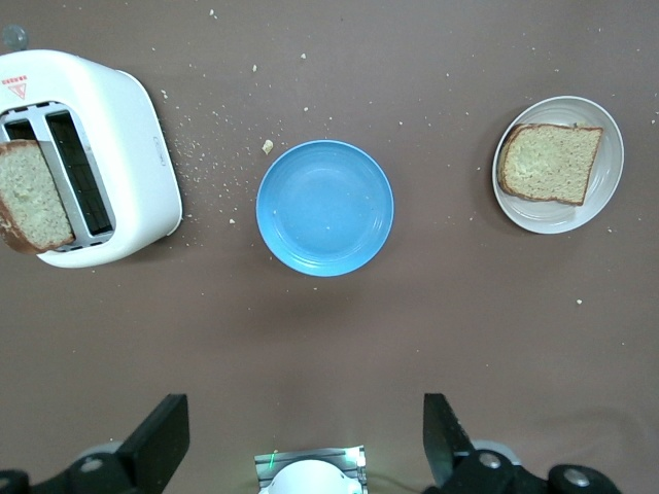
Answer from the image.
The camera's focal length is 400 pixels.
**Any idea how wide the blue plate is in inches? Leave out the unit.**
7.7

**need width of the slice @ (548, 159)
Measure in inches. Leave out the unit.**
5.5

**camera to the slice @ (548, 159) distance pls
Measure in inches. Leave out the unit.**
22.6

